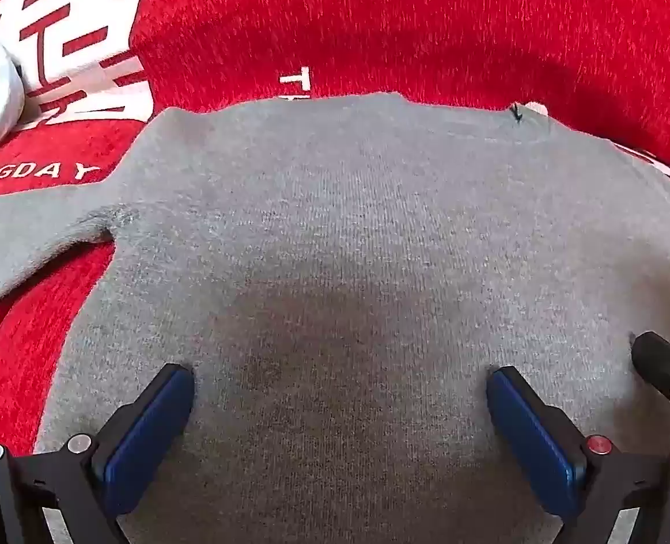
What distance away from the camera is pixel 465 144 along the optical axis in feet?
0.75

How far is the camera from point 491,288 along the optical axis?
136mm

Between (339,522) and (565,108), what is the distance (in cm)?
40.5

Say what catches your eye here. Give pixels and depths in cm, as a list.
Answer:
- grey sweater (366, 231): 15.9 cm

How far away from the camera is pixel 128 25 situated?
0.905ft

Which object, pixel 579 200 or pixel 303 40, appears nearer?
pixel 579 200

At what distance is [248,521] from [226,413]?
3.5cm

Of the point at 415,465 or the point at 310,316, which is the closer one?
the point at 415,465

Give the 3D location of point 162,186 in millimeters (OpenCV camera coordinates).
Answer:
(-97, -48, 179)

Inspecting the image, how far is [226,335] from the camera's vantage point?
0.392 ft

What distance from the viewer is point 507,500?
82mm

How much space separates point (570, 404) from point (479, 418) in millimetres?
38

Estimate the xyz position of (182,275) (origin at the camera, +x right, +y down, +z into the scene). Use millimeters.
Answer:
(-62, 2, 135)

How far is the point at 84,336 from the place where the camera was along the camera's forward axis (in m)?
0.11

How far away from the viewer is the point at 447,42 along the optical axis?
26.4 cm

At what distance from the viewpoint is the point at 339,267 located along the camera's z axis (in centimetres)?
14.3

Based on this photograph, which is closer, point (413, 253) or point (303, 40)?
point (413, 253)
